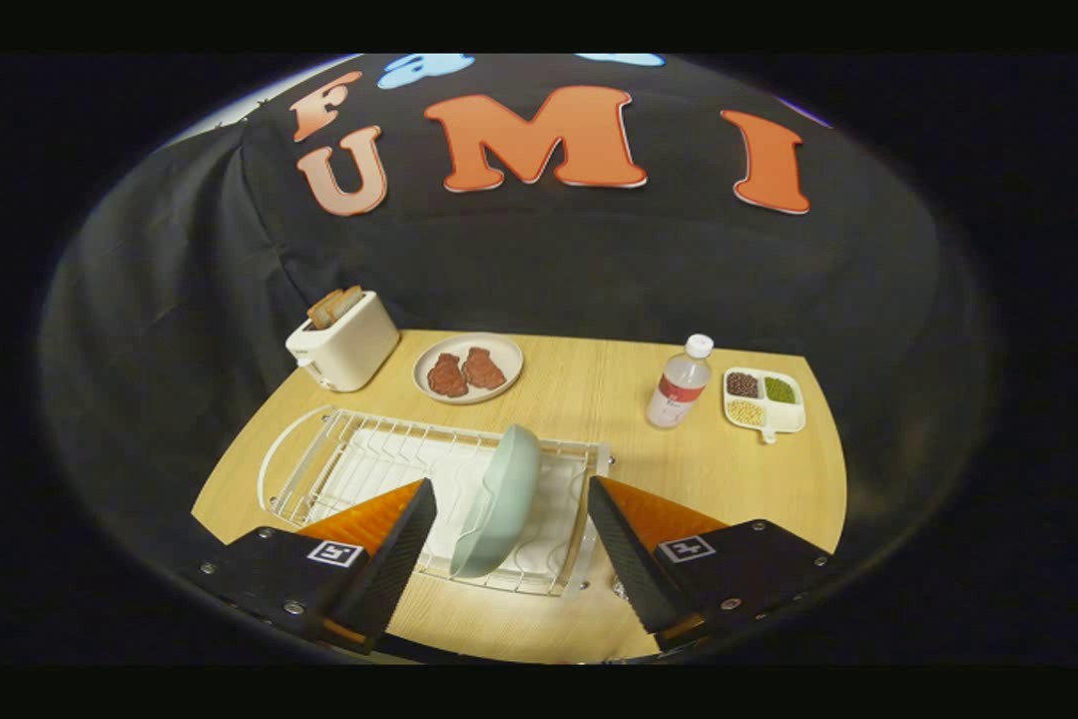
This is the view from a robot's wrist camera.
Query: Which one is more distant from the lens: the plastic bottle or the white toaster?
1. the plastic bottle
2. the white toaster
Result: 2
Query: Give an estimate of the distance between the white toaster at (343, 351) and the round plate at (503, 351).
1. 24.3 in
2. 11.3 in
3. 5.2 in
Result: 2
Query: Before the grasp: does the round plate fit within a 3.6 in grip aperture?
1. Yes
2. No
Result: 2
